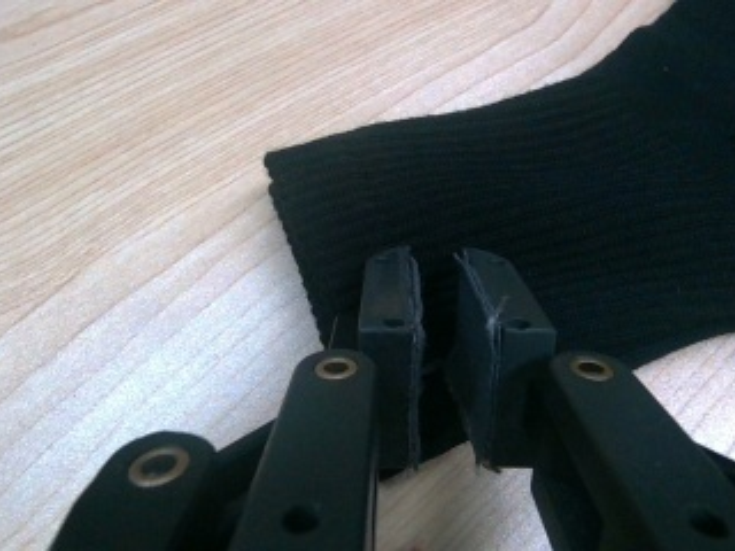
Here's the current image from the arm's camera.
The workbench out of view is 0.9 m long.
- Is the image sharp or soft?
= Soft
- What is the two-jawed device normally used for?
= Gripping and picking up objects
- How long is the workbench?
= 0.9 m
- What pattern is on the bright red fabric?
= The fabric is black, with ribbing
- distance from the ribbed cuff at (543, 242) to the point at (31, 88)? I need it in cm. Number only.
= 15.7
